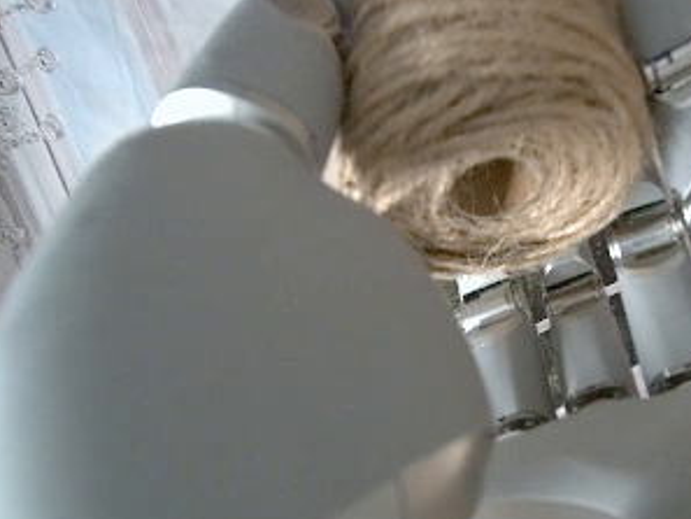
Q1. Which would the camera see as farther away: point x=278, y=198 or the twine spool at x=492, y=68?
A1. The twine spool at x=492, y=68.

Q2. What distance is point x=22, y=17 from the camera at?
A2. 22.7 inches.

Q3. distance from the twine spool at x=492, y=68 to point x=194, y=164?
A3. 1.9 inches.

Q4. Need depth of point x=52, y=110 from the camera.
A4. 22.4 inches.

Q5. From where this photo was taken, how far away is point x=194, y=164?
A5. 2.5 inches.

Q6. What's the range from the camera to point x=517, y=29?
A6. 3.3 inches.

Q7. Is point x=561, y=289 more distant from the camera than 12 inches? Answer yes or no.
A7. No.

